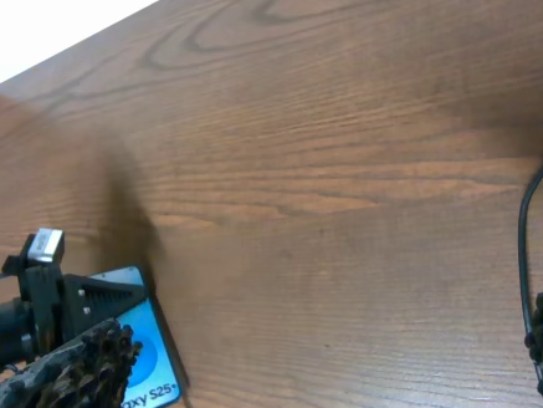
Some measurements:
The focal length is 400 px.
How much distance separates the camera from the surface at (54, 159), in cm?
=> About 65.9 centimetres.
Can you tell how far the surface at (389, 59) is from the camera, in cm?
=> That's 35.4 centimetres.
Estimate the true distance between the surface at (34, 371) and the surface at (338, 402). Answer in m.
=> Somewhere around 0.283 metres.
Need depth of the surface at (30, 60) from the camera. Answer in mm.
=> Looks like 780 millimetres.
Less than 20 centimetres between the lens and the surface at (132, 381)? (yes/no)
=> No.
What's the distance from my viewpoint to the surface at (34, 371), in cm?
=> It's roughly 7.6 centimetres from the lens.
